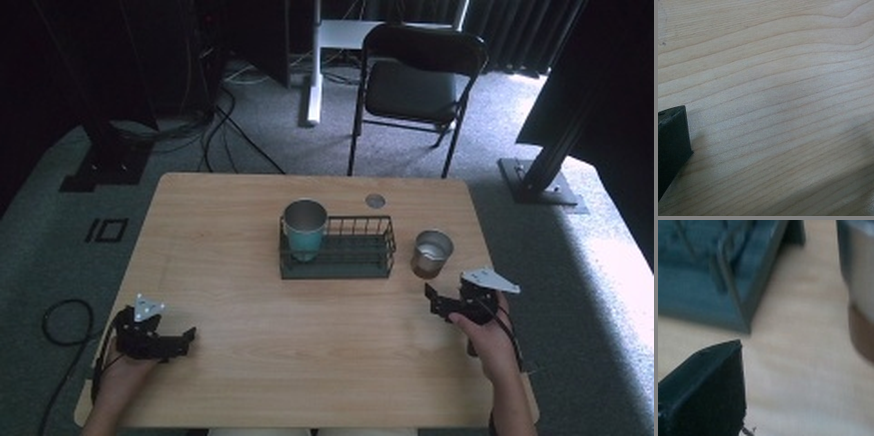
> How far back from the lens is the basket at x=671, y=257?
23.6 cm
> Work out how far pixel x=706, y=389 is from the camera's viewpoint.
7.3 cm
> Is pixel x=793, y=298 further back in the scene than pixel x=865, y=254?
yep
